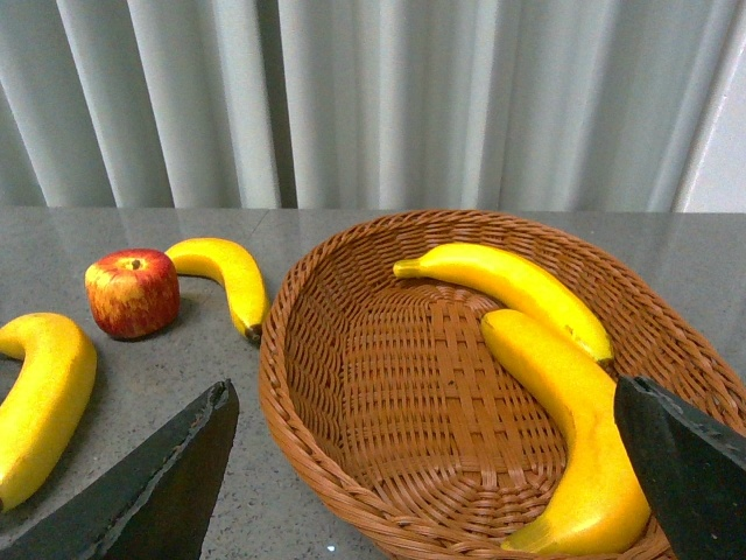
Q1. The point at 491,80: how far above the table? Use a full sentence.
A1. Measured up from the table, the point at 491,80 is at 16.2 centimetres.

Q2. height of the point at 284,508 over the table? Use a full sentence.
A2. Measured up from the table, the point at 284,508 is at 0.0 centimetres.

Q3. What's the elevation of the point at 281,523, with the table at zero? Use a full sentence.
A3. Relative to the table, the height of the point at 281,523 is 0.0 centimetres.

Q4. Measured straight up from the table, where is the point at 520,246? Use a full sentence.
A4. The point at 520,246 is 5.1 centimetres above the table.

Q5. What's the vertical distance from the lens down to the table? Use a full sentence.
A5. The lens's height over the table is 22.8 centimetres.

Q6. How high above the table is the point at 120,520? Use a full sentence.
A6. The point at 120,520 is 16.8 centimetres above the table.

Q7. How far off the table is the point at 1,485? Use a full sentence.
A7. Relative to the table, the height of the point at 1,485 is 2.5 centimetres.

